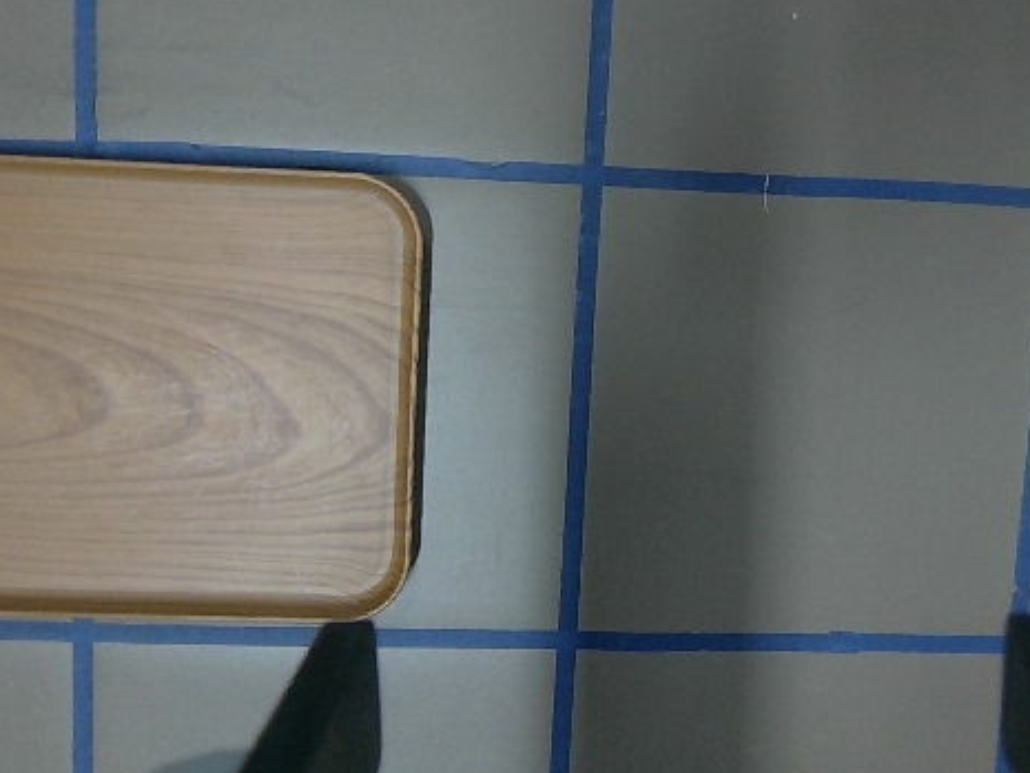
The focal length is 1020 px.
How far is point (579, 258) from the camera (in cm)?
51.3
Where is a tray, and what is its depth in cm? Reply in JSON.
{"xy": [158, 364], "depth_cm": 50.1}
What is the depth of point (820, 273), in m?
0.524
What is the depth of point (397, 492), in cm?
51.7
